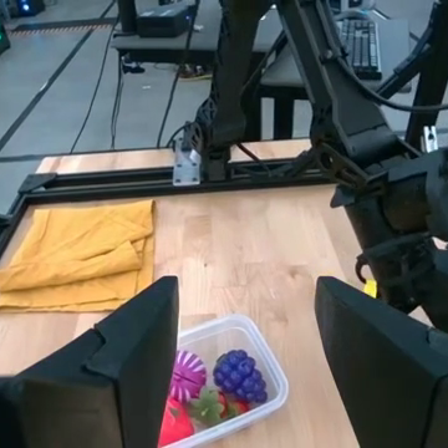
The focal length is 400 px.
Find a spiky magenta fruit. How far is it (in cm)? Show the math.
Location: (189, 373)
Edges: (184, 403), (193, 354)
Apparent size = sqrt((193 - 184)^2 + (403 - 354)^2) = 50 px
True size ≈ 5.1 cm
Depth = focal length * true size / apparent size = 400 * 5.1 / 50 = 40.8 cm
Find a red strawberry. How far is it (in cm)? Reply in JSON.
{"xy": [176, 427], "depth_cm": 39.4}
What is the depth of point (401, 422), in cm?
6.7
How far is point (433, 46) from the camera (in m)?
0.61
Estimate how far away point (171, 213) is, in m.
0.73
